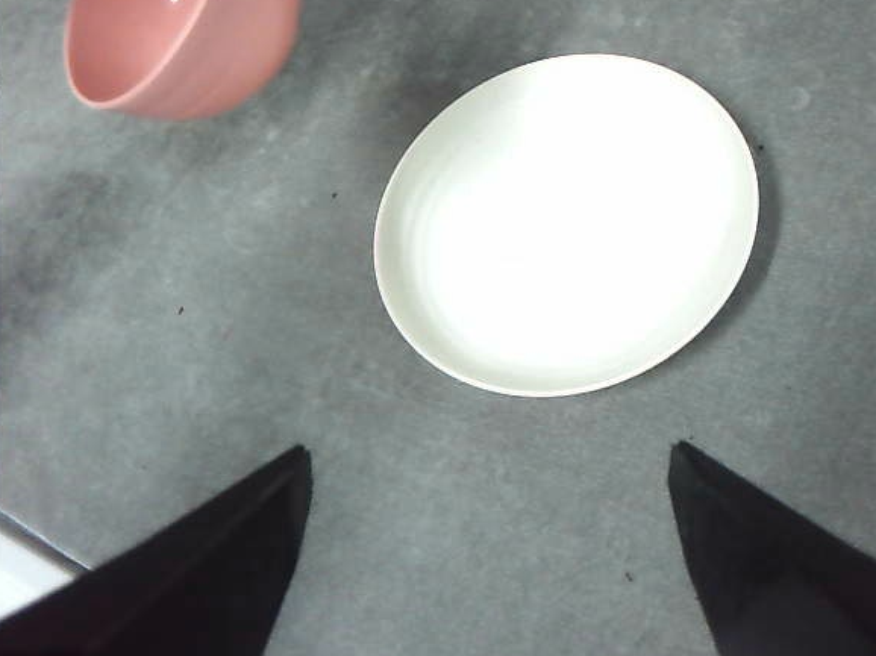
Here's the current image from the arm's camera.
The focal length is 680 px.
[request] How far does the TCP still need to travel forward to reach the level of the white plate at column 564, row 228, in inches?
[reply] Looks like 10.1 in.
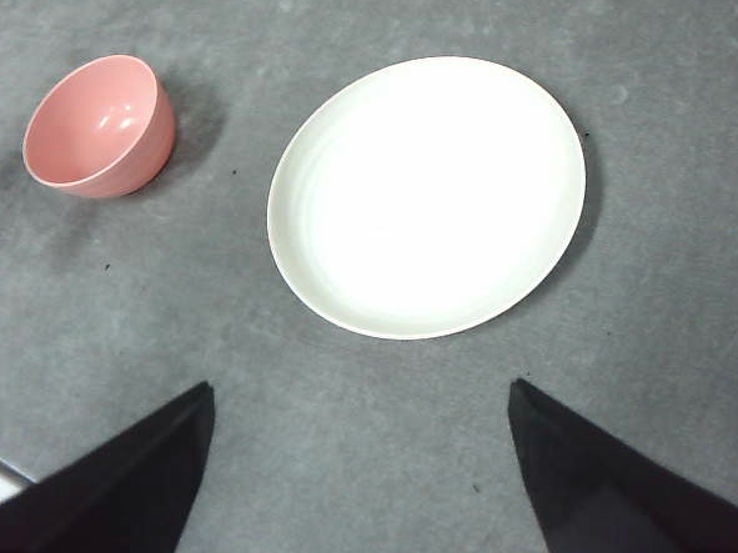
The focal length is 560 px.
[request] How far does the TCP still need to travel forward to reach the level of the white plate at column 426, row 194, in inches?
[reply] Looks like 10.3 in.
